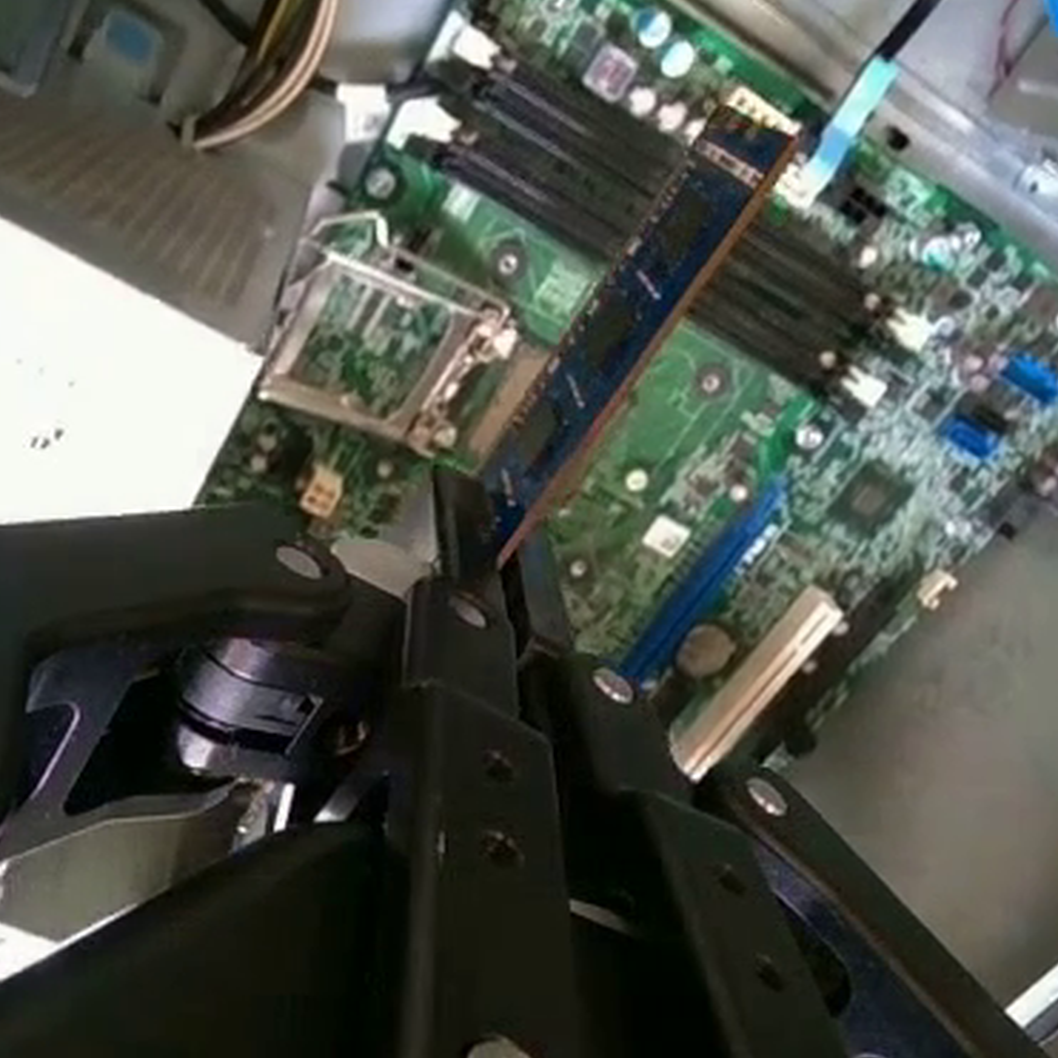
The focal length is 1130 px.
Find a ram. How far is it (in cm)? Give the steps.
Position in the image: (617, 329)
Endpoints: (499, 512), (761, 124)
Apparent size = √((761 - 499)² + (512 - 124)²) = 468 px
Physical size ≈ 5.5 cm
Distance = focal length · physical size / apparent size = 1130 · 5.5 / 468 = 13.3 cm
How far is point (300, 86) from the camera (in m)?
0.301
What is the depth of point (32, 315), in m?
0.191
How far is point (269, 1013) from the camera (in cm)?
6.8
